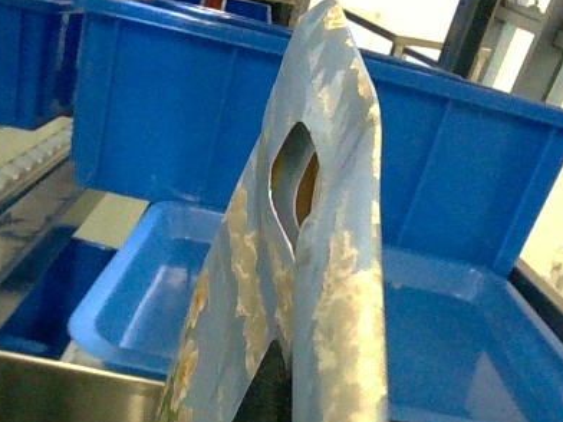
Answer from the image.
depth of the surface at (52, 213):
50.3 centimeters
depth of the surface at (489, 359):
46.7 centimeters
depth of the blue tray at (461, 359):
45.6 centimeters
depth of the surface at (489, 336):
50.1 centimeters
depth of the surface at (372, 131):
8.2 centimeters
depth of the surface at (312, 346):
7.6 centimeters
